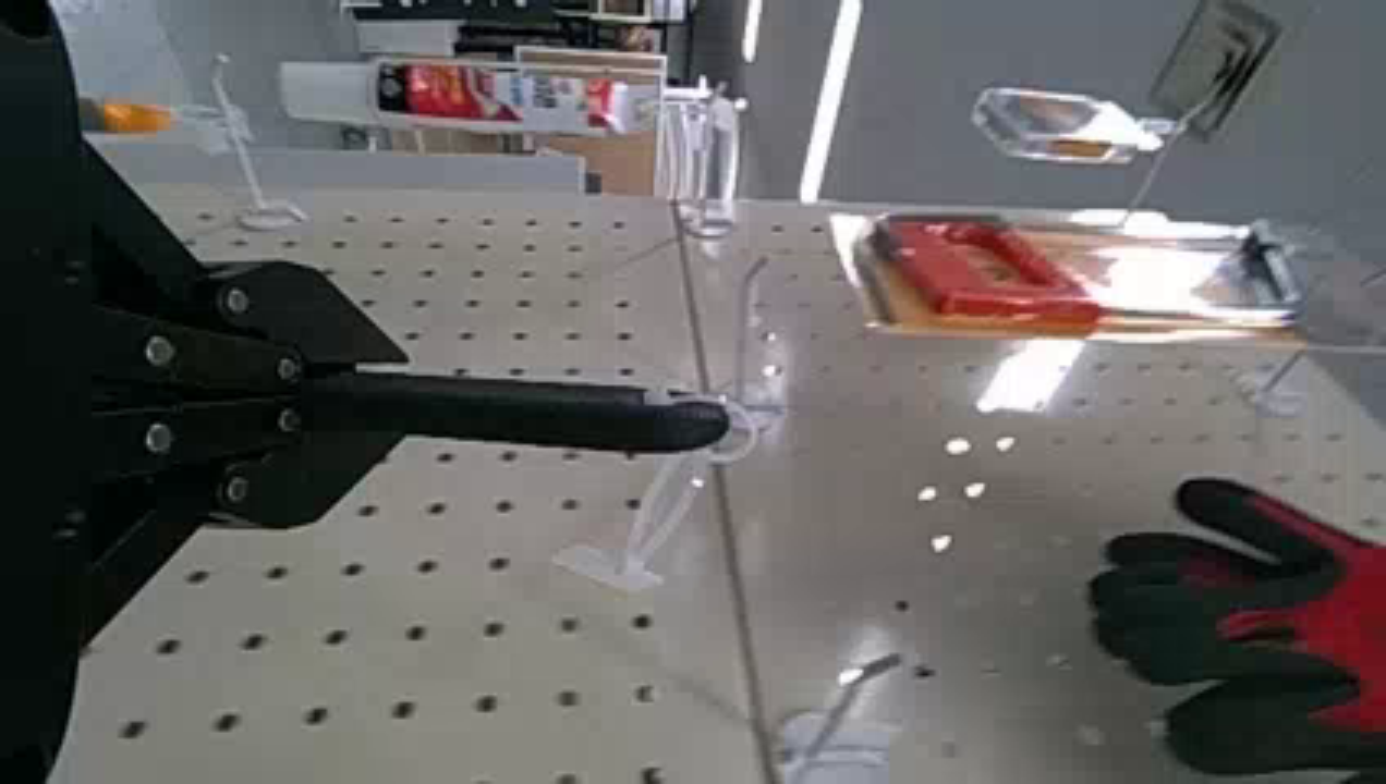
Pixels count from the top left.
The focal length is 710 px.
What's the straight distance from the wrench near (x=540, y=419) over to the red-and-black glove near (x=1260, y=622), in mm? Around 233 mm.
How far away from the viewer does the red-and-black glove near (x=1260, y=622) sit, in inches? Around 8.5 in.
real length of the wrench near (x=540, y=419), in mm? Around 70 mm.
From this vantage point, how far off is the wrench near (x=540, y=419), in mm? Around 112 mm.
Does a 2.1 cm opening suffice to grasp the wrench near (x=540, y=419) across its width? Yes.
